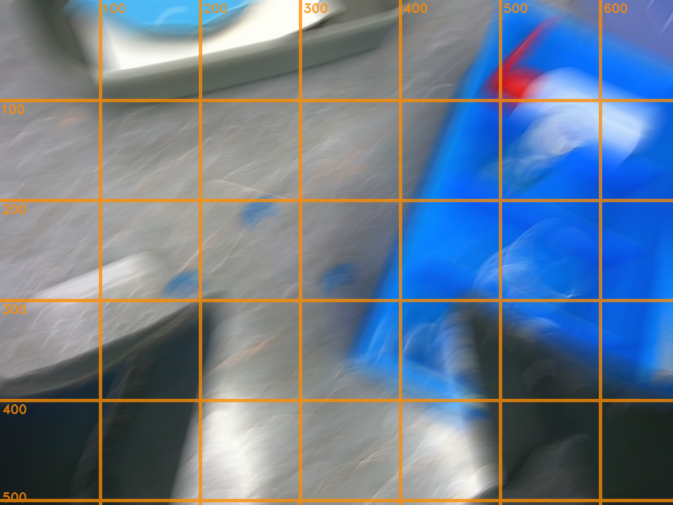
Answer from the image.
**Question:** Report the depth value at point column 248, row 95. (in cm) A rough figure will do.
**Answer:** 40

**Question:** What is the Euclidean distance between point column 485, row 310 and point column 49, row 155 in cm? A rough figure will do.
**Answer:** 39

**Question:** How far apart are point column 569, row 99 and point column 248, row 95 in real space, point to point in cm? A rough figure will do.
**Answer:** 30

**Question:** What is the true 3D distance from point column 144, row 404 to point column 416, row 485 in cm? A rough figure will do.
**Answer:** 29

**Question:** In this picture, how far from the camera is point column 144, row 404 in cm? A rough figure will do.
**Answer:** 9

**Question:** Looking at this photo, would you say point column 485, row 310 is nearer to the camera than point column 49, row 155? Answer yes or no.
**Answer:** yes

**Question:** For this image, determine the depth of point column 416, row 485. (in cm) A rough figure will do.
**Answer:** 32

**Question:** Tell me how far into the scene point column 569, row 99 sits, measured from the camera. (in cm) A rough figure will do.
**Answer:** 38

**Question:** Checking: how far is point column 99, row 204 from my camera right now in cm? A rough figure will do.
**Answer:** 35

